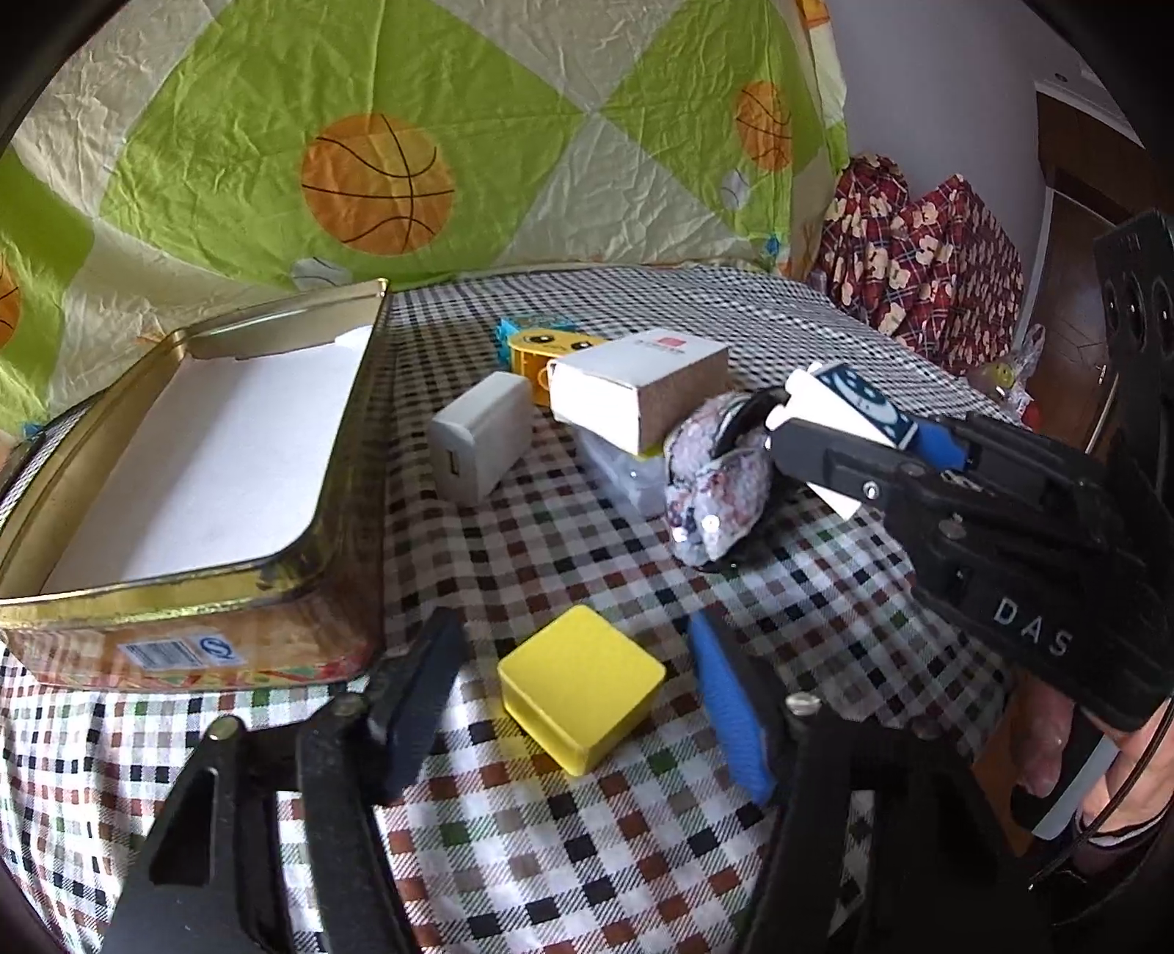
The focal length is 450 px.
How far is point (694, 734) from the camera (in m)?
0.105
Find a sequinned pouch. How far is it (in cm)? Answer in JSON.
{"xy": [720, 485], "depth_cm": 13.1}
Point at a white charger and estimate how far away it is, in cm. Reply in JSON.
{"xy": [485, 441], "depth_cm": 15.8}
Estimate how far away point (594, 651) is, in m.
0.100
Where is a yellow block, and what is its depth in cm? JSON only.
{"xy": [580, 676], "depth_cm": 9.5}
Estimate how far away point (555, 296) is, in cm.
40.9
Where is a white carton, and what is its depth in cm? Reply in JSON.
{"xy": [646, 390], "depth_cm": 14.7}
